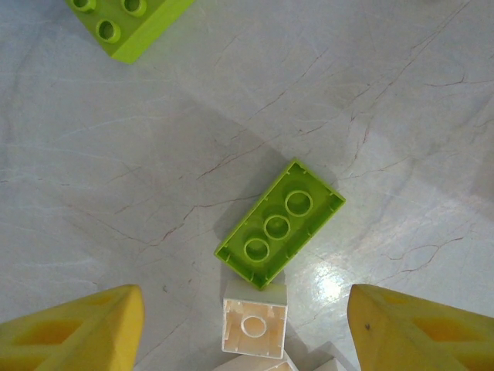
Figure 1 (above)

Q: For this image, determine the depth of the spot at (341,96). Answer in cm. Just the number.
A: 14.3
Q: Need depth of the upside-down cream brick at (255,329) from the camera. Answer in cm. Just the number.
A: 15.3
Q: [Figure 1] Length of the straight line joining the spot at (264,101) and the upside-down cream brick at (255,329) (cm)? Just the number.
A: 11.4
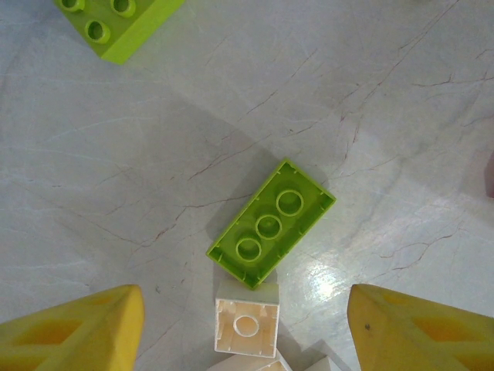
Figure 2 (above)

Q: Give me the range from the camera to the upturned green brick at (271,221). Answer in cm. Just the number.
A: 15.1
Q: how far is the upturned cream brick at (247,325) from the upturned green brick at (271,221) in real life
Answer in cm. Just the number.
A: 5.4
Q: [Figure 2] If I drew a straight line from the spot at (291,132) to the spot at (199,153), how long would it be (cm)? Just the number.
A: 4.8
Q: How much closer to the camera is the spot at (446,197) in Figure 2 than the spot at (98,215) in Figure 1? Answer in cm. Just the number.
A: 2.4
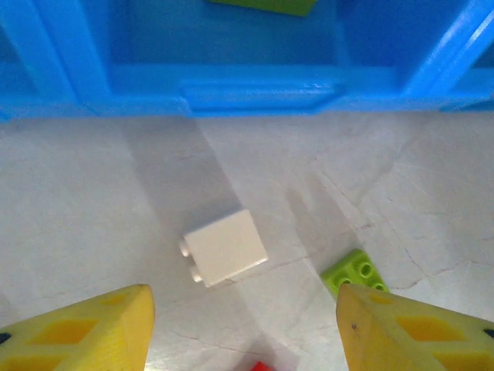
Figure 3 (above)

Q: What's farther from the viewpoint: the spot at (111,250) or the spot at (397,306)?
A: spot at (111,250)
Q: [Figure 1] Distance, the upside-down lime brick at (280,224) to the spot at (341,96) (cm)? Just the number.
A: 6.8
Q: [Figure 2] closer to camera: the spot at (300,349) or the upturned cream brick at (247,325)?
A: upturned cream brick at (247,325)
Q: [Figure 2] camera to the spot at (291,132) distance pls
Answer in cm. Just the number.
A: 15.0
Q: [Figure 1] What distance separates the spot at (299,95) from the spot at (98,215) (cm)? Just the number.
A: 12.8
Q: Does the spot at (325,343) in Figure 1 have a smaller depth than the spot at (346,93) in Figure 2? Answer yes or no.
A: No.
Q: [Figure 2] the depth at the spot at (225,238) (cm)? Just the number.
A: 15.6
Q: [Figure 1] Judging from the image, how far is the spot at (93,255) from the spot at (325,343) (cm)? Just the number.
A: 14.5
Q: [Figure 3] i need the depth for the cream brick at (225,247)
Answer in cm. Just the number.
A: 16.7
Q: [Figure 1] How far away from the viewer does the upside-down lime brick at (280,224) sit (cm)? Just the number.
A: 15.1
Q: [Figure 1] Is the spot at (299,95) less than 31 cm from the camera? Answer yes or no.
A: Yes.
